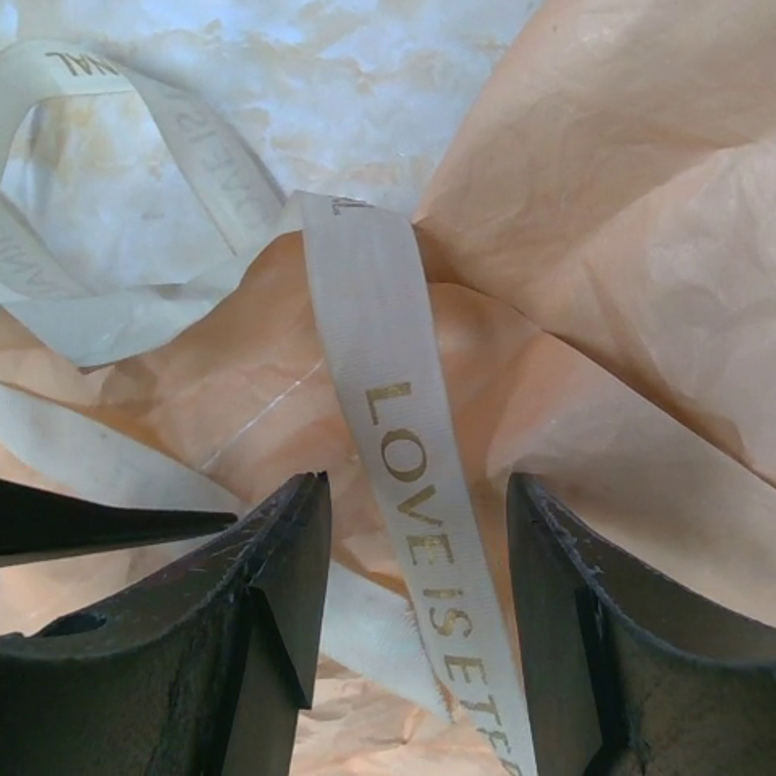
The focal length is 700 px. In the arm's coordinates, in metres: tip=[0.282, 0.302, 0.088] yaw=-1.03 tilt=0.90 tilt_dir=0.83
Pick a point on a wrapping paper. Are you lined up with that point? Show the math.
Wrapping paper: pixel (700, 338)
Going straight down, the gripper lands at: (413, 489)
Error right in the picture ≈ 0.057 m
Error up in the picture ≈ 0.031 m
Picture right, in the arm's axes = (cos(yaw), sin(yaw)) = (cos(-1.03), sin(-1.03)) = (0.515, -0.857)
Picture up, in the arm's axes = (-sin(yaw), cos(yaw)) = (0.857, 0.515)
Move = error right × picture right + error up × picture up = 0.057 × (0.515, -0.857) + 0.031 × (0.857, 0.515) = (0.056, -0.033) m
Target = tip + move = (0.282, 0.302) + (0.056, -0.033) = (0.338, 0.269) m
Length of the move = √(0.056² + (-0.033)²) = 0.065 m
Lined up (within 0.02 m)? 0.065 ≥ 0.02, so no
